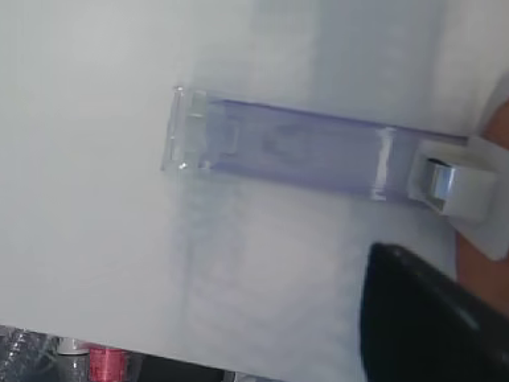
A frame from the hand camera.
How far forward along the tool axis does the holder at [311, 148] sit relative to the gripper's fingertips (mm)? 156
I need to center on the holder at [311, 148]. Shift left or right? right
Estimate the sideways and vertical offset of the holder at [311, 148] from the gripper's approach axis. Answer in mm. right 65 and down 46
